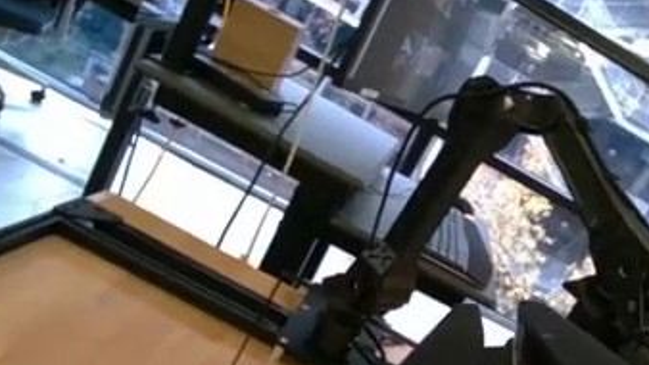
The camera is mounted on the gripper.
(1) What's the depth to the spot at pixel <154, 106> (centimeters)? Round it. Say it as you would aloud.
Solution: one hundred twenty-three centimetres
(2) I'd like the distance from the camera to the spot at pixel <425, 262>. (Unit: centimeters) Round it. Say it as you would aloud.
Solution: one hundred twelve centimetres
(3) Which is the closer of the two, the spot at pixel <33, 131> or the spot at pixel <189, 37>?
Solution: the spot at pixel <189, 37>
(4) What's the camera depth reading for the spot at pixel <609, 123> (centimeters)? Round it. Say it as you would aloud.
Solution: three hundred twenty-one centimetres
